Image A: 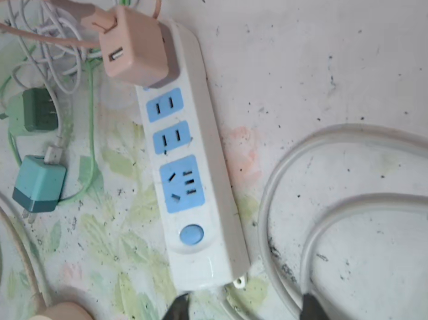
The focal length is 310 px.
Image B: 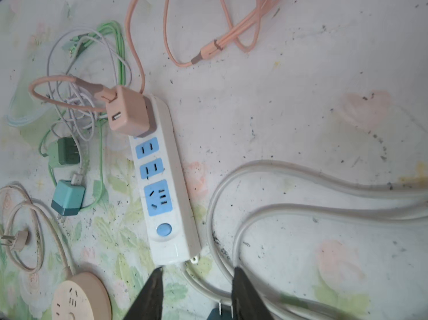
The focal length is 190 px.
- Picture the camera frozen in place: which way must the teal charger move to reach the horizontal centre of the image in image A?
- Right
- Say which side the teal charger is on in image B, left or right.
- Left
